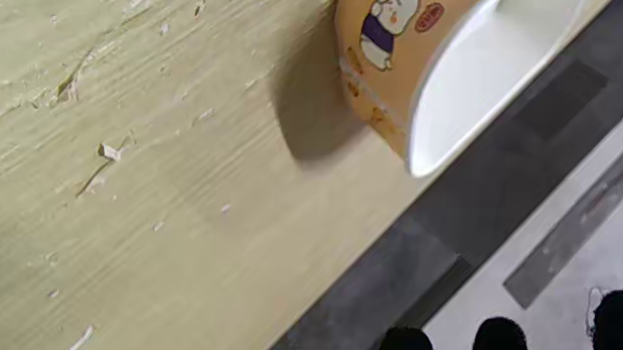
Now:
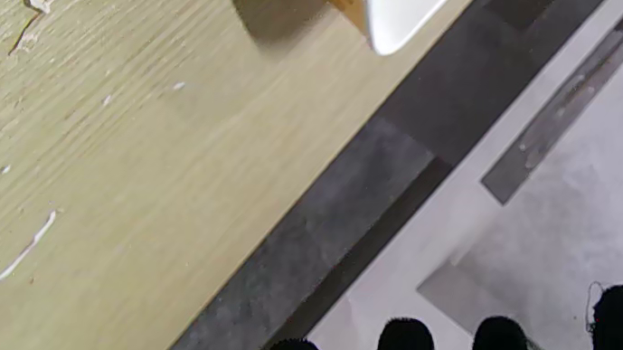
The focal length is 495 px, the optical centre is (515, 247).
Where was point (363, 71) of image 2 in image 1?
[395, 179]
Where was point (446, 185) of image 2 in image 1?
[468, 286]
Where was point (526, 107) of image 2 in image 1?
[550, 211]
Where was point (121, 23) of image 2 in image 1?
[182, 161]
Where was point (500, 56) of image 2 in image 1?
[526, 163]
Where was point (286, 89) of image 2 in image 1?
[323, 201]
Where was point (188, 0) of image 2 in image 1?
[245, 137]
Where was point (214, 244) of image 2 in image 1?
[237, 343]
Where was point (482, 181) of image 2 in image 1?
[504, 283]
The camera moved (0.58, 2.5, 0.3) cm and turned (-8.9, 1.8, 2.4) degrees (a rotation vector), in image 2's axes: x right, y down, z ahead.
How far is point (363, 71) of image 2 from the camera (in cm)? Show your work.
Same point in image 1: (395, 179)
Lens distortion: small
Without the rotation = (395, 179) rotated by (8.9, -1.8, -2.4) degrees = (369, 103)
Shift in y = 103 - 71 = 32 px
Pixels from centre = 103 - 247 = -144 px
Depth = (focal length * move down - pixels from centre * move ahead) / shift = (495 * 2.5 - (-144) * 0.3) / 32 = (1237.5 - (-43.2)) / 32 = 1280.7 / 32 = 40.0 cm
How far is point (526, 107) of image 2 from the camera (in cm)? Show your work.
Same point in image 1: (550, 211)
Lens distortion: small
Without the rotation = (550, 211) rotated by (8.9, -1.8, -2.4) degrees = (532, 131)
Shift in y = 131 - 107 = 24 px
Pixels from centre = 131 - 247 = -116 px
Depth = (focal length * move down - pixels from centre * move ahead) / shift = (495 * 2.5 - (-116) * 0.3) / 24 = (1237.5 - (-34.8)) / 24 = 1272.3 / 24 = 53.0 cm
